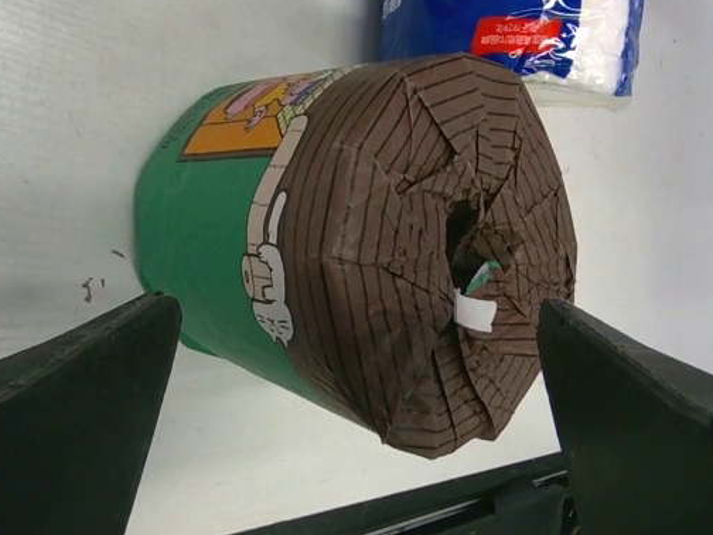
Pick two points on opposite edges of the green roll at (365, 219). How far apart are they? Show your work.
Real size ≈ 10.5 cm
Opposite edges: (283, 388), (446, 55)
Size in pixels = √((446 - 283)² + (388 - 55)²) = 371 px
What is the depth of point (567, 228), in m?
0.207
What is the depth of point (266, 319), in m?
0.163
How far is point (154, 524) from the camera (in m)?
0.247
